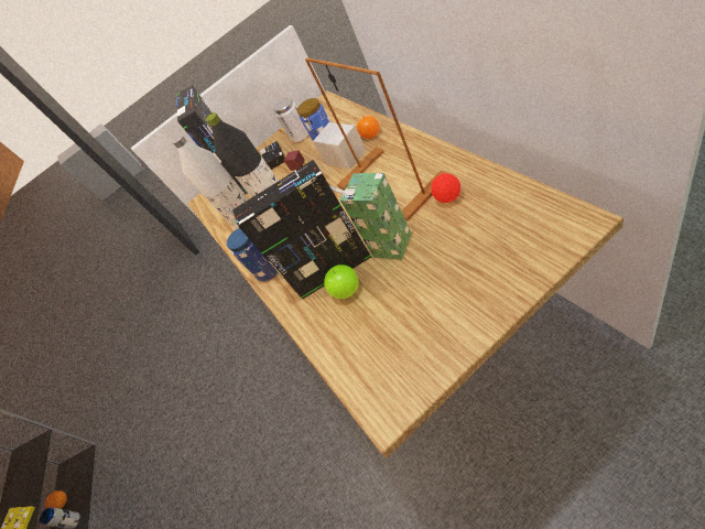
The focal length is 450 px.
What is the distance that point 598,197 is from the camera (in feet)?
3.79

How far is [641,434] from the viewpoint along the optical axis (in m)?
1.35

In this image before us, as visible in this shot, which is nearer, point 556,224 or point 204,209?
point 556,224

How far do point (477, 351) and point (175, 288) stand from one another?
224.6cm

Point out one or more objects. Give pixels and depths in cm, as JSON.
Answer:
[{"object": "bottle", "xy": [240, 157], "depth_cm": 111.6}, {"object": "ball", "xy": [445, 187], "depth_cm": 99.0}, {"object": "jar", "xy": [290, 119], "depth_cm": 137.6}, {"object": "box", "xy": [338, 146], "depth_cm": 119.4}]

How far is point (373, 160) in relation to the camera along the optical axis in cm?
123.0

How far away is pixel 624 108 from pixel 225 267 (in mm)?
2141

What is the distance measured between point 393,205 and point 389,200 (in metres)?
0.02

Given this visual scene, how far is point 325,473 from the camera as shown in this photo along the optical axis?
165.1 cm

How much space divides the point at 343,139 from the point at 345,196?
0.37m

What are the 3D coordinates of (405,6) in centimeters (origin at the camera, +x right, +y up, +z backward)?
(14.7, 70.9, -122.6)

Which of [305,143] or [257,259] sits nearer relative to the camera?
[257,259]

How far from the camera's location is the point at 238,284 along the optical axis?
2.45m

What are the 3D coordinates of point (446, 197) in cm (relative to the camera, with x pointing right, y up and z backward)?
(21.1, 14.9, -100.1)

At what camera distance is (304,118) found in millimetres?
1247

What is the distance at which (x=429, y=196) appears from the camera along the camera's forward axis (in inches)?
41.88

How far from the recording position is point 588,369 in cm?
151.1

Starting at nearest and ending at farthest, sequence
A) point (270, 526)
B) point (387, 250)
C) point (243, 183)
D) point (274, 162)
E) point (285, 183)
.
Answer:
point (285, 183)
point (387, 250)
point (243, 183)
point (274, 162)
point (270, 526)
